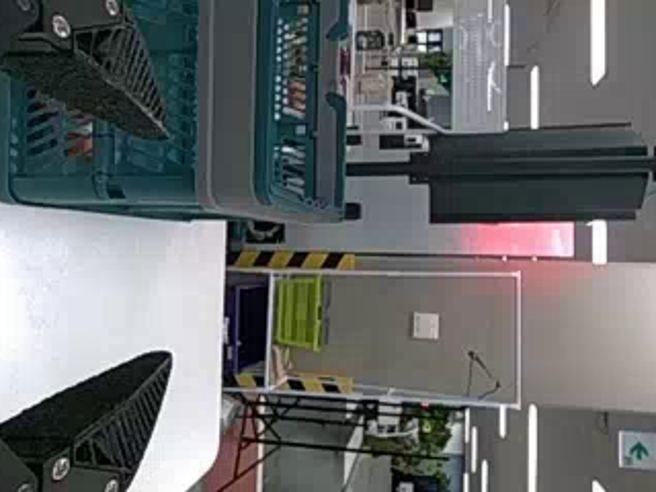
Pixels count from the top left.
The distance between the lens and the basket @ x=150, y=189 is 0.36m.
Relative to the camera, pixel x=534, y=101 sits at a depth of 5.65m.
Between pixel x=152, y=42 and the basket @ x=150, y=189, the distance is 0.12m.
